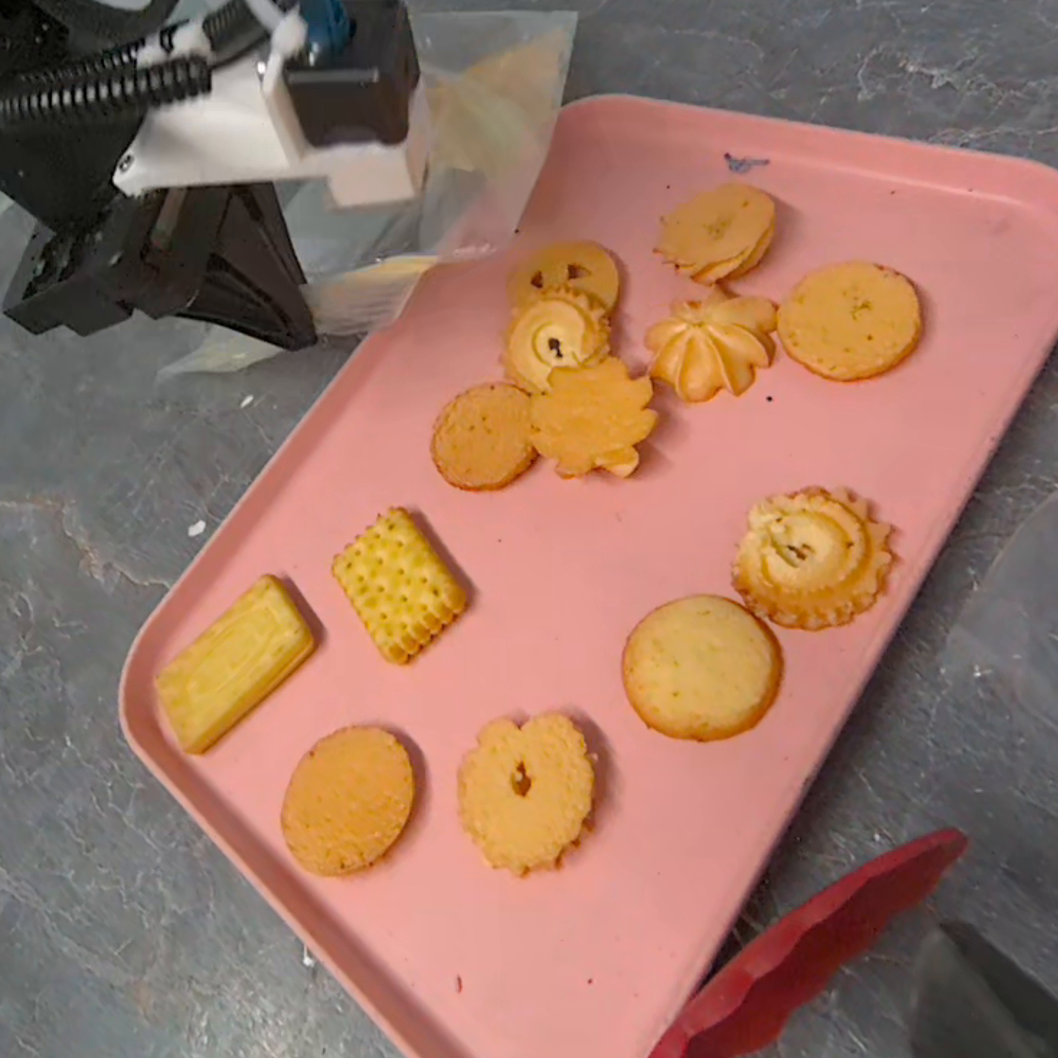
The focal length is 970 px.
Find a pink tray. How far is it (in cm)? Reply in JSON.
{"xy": [522, 980], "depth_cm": 25.1}
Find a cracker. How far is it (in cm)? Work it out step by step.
Location: (252, 645)
Endpoints: (169, 723), (296, 606)
Span in the image = √((296 − 169)² + (723 − 606)²) = 173 px
Actual span ≈ 5.7 cm
Depth = focal length × actual span ÷ span in the image = 970 × 5.7 ÷ 173 = 32.0 cm
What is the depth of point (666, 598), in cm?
29.1
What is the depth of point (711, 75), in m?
0.411
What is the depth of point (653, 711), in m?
0.270
